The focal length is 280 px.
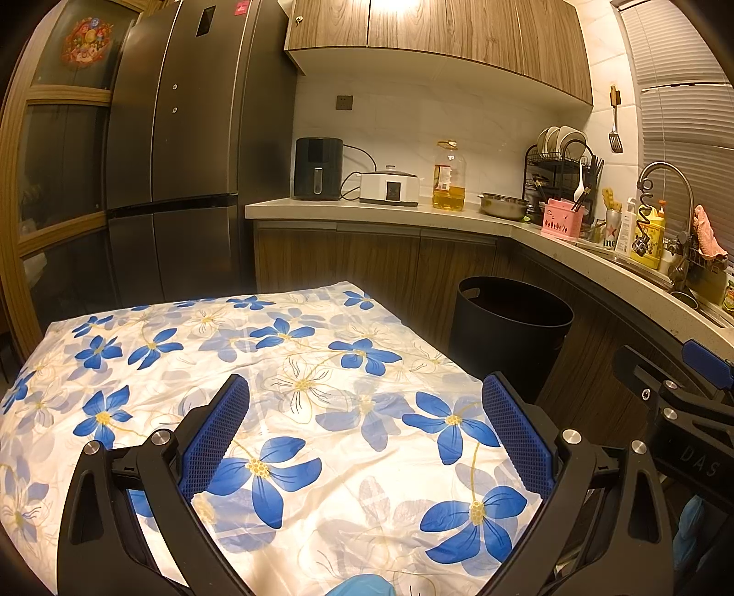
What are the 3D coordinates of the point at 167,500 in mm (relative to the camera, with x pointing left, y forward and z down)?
(46, 41, 47)

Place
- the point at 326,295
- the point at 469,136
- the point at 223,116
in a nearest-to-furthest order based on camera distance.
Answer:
the point at 326,295, the point at 223,116, the point at 469,136

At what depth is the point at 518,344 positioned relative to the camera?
0.37 m

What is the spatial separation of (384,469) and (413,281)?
0.86 m

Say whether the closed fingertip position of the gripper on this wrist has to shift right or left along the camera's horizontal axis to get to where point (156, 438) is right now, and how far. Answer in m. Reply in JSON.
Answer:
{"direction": "left", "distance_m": 0.063}

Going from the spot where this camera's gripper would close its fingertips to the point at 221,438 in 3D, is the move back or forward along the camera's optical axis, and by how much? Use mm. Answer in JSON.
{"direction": "back", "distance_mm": 49}

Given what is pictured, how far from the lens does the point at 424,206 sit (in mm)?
1241

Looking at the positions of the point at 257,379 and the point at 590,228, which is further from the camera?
the point at 590,228

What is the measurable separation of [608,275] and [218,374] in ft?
2.35

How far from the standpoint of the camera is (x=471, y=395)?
32.2 cm

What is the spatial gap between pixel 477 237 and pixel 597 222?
68.4cm

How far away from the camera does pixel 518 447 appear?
7.5cm

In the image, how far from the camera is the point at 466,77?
104.6 centimetres

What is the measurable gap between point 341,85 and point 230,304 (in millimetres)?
1369

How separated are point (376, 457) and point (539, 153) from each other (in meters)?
1.56

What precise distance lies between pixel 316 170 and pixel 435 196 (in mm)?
564

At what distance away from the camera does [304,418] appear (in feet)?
0.90

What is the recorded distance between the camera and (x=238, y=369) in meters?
0.33

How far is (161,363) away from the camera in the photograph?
0.31m

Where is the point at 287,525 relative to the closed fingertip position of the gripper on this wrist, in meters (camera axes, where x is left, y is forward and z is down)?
(0.060, 0.032, 0.140)

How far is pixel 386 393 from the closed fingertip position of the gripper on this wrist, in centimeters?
20.7

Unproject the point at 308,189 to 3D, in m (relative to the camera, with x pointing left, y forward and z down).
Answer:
(0.251, 1.174, -0.490)

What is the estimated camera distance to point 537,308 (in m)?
0.52

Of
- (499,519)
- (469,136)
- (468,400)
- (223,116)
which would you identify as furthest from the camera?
(469,136)

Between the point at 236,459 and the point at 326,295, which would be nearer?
the point at 236,459

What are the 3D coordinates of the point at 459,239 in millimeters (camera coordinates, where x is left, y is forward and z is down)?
(-341, 973, -221)

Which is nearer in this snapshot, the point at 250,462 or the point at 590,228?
the point at 250,462
